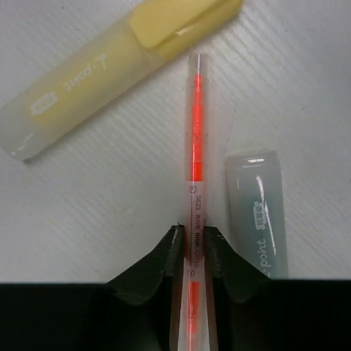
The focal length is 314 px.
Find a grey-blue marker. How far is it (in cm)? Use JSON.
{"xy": [259, 210], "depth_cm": 13.4}
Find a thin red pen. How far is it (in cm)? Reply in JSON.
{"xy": [195, 159], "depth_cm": 13.9}
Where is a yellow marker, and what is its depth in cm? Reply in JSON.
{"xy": [109, 75], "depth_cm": 12.3}
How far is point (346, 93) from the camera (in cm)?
13.6
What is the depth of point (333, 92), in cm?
13.6
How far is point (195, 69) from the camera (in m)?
0.133
